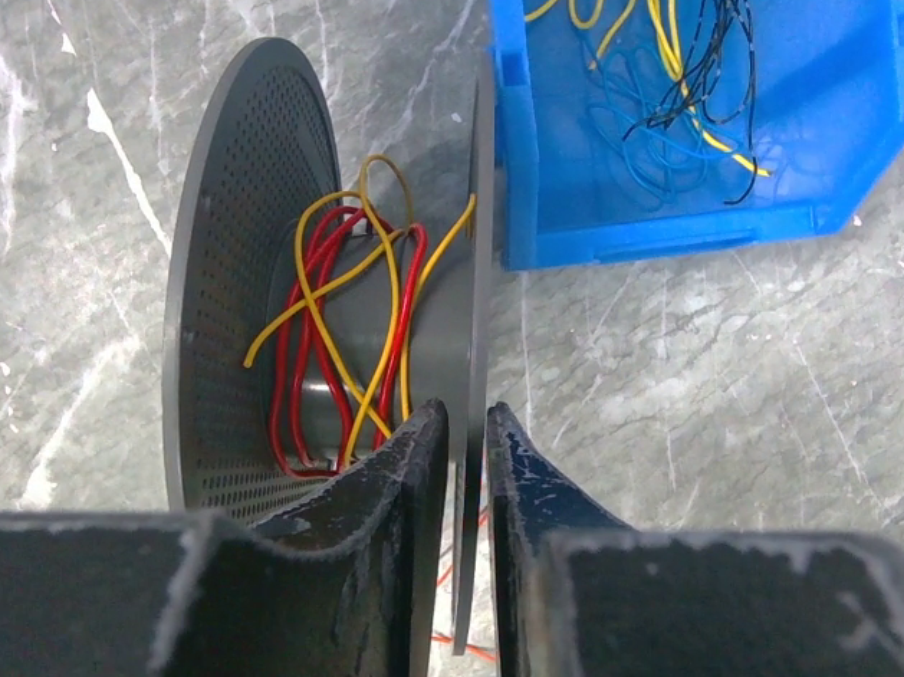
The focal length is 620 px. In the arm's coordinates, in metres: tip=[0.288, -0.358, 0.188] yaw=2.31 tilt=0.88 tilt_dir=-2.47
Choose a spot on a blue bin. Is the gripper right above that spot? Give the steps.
Blue bin: pixel (838, 36)
Going straight down, the gripper lands at: (454, 367)
Gap right in the image ≈ 0.150 m
Gap up in the image ≈ 0.138 m
Image right, in the arm's axes = (cos(yaw), sin(yaw)) = (cos(2.31), sin(2.31)) = (-0.674, 0.739)
Image up, in the arm's axes = (-sin(yaw), cos(yaw)) = (-0.739, -0.674)
Move = gap right × image right + gap up × image up = 0.150 × (-0.674, 0.739) + 0.138 × (-0.739, -0.674) = (-0.203, 0.018) m
Goal = tip + move = (0.288, -0.358) + (-0.203, 0.018) = (0.085, -0.340) m
Length of the move = √((-0.203)² + 0.018²) = 0.204 m
Lined up (within 0.02 m)? 0.204 ≥ 0.02, so no
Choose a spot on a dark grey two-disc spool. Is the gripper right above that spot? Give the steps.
Dark grey two-disc spool: pixel (263, 158)
Going straight down, the gripper lands at: (454, 367)
Gap right in the image ≈ -0.061 m
Gap up in the image ≈ 0.071 m
Image right, in the arm's axes = (cos(yaw), sin(yaw)) = (cos(2.31), sin(2.31)) = (-0.674, 0.739)
Image up, in the arm's axes = (-sin(yaw), cos(yaw)) = (-0.739, -0.674)
Move = gap right × image right + gap up × image up = -0.061 × (-0.674, 0.739) + 0.071 × (-0.739, -0.674) = (-0.011, -0.093) m
Goal = tip + move = (0.288, -0.358) + (-0.011, -0.093) = (0.277, -0.451) m
Length of the move = √((-0.011)² + (-0.093)²) = 0.094 m
Lined up (within 0.02 m)? 0.094 ≥ 0.02, so no
